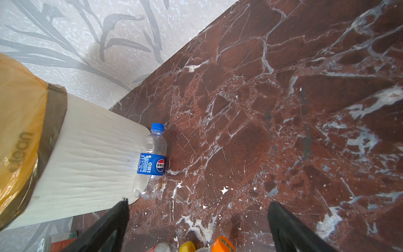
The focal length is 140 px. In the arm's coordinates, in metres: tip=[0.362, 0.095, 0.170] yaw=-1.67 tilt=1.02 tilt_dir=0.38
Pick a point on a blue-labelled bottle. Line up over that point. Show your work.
Blue-labelled bottle: pixel (152, 161)
Spot straight below the gripper: (259, 197)
Gap right in the image ≈ -0.195 m
Gap up in the image ≈ 0.065 m
Image right, in the arm's axes = (cos(yaw), sin(yaw)) = (cos(-1.67), sin(-1.67)) = (-0.099, -0.995)
Image up, in the arm's axes = (-sin(yaw), cos(yaw)) = (0.995, -0.099)
Move = gap right × image right + gap up × image up = -0.195 × (-0.099, -0.995) + 0.065 × (0.995, -0.099) = (0.084, 0.188) m
New position = tip + move = (0.362, 0.095) + (0.084, 0.188) = (0.446, 0.283) m
Length of the move = √(0.084² + 0.188²) = 0.206 m
Lined up before the move (within 0.02 m)? 0.206 ≥ 0.02, so no
